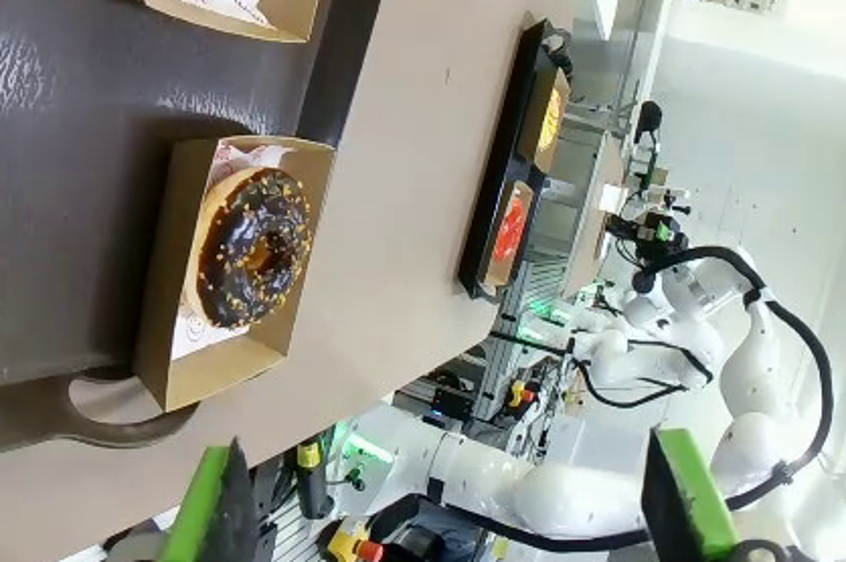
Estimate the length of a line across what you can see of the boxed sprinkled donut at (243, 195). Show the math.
Actual span ≈ 14.6 cm
Opposite edges: (204, 397), (256, 138)
Apparent span = √((256 - 204)² + (397 - 138)²) = 264 px
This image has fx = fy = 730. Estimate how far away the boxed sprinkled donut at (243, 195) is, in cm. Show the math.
Depth = focal length · actual span / apparent span = 730 · 14.6 / 264 = 40.4 cm
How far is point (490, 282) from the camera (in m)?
1.007
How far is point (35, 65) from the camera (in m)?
0.257
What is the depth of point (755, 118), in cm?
442.6
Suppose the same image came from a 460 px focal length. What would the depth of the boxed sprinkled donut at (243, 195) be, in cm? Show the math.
Depth = focal length · actual span / apparent span = 460 · 14.6 / 264 = 25.4 cm
